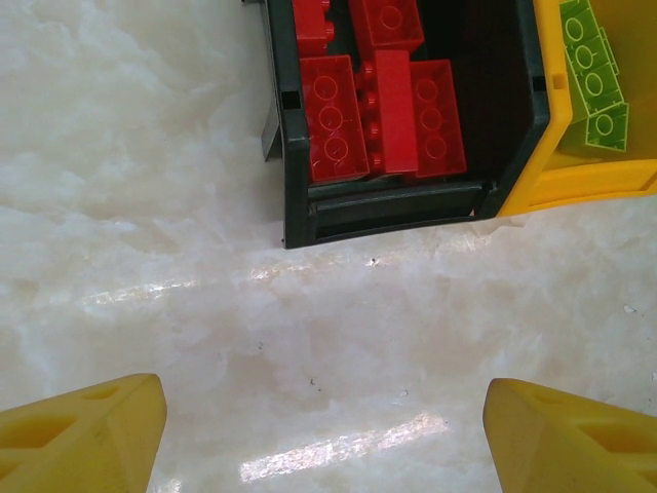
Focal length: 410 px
how far away is the black bin at 395,205 from the spot at 421,431 14.3 cm
What's the z-distance of the black bin at 395,205 from the camera? 20.2 cm
How far does the spot at 230,369 lie from the point of view of this shot? 22.2 cm
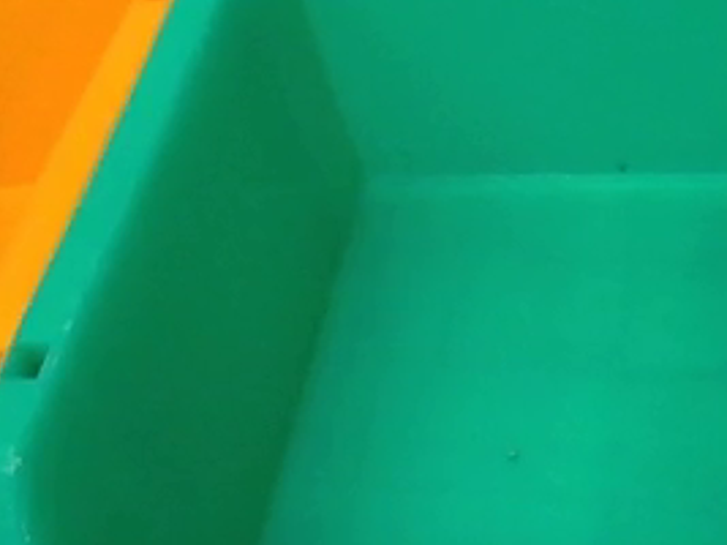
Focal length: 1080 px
how far away is the spot at 17,396 from the spot at 404,153 14.0 cm
What's the z-distance of the spot at 309,543 from the camera? 21.4 cm
How far does the spot at 709,85 lie from the point of view of this shot? 23.4 cm
